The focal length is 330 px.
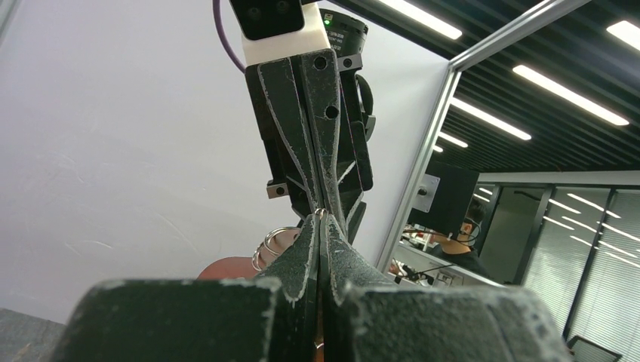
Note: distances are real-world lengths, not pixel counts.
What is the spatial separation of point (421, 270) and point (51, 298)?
0.95 metres

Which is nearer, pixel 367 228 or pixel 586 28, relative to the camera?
pixel 367 228

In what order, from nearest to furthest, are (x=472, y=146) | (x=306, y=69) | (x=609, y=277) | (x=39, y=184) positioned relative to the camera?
1. (x=306, y=69)
2. (x=39, y=184)
3. (x=609, y=277)
4. (x=472, y=146)

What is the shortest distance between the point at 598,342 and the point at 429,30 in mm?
3617

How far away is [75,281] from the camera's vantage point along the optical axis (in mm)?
737

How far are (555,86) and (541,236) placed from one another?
243.0 centimetres

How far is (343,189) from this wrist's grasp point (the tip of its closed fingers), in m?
0.08

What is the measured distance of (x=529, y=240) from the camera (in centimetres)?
432.0

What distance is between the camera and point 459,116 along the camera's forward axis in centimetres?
376.1

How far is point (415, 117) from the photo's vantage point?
879 millimetres

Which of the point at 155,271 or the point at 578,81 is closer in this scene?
the point at 155,271

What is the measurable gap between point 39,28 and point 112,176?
1.174ft

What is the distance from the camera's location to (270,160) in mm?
240

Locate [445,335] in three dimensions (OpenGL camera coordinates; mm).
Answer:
(11, -14, -30)

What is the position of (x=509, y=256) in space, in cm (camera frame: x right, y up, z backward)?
(253.3, -103.1, -444.2)

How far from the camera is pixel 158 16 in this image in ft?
2.48

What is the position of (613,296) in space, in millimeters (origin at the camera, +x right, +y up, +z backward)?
(3066, -1223, -3428)

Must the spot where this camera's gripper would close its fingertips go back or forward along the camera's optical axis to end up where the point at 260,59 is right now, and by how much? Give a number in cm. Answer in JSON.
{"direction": "forward", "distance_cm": 6.4}

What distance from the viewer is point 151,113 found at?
0.76m

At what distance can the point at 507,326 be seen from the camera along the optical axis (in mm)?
31

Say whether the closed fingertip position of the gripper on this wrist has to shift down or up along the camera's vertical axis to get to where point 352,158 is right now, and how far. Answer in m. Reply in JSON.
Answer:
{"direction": "up", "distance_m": 0.035}

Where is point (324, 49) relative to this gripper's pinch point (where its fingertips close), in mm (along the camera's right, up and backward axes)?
(2, 102, -54)

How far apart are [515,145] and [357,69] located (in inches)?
172.82

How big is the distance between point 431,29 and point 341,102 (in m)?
2.50

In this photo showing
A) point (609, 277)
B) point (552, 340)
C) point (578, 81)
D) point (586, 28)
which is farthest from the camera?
point (609, 277)

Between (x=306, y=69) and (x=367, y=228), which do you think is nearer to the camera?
(x=306, y=69)

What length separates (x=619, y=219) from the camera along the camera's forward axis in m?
3.71
